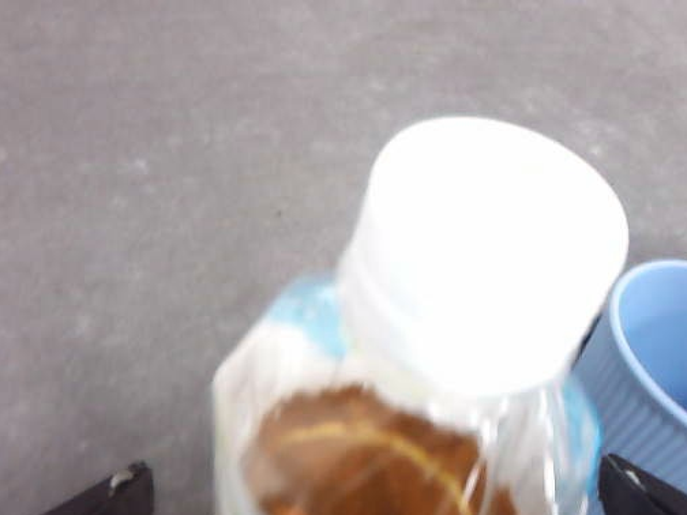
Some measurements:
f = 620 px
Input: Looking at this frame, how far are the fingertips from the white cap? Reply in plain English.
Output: Around 7 cm, I'd say.
